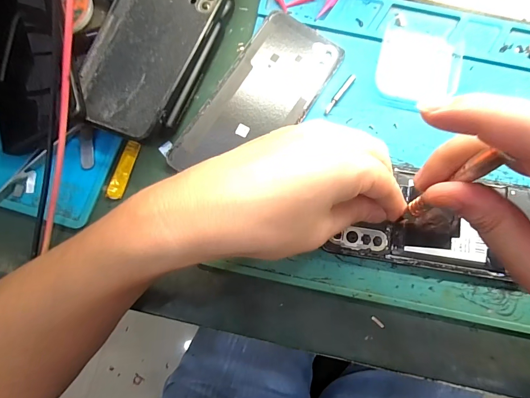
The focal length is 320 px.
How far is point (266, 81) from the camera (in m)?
0.249
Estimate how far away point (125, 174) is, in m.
0.238
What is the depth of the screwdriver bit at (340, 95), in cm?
25.4
